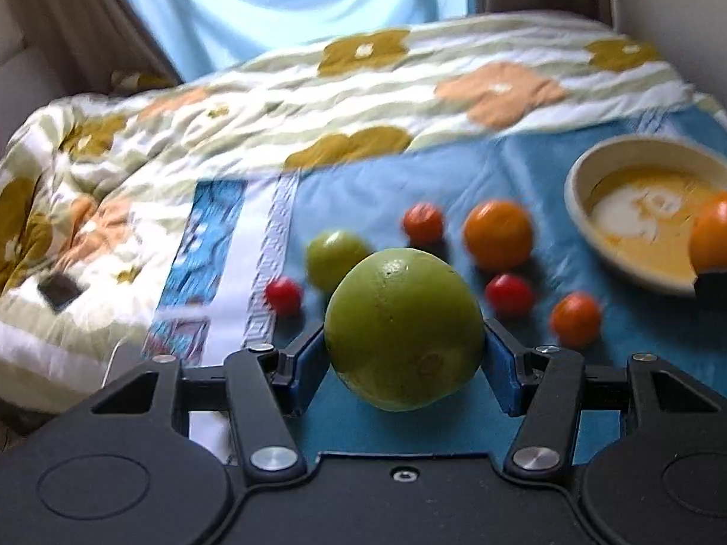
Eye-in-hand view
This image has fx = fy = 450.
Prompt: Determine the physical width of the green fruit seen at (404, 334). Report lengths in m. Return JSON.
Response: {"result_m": 0.047}

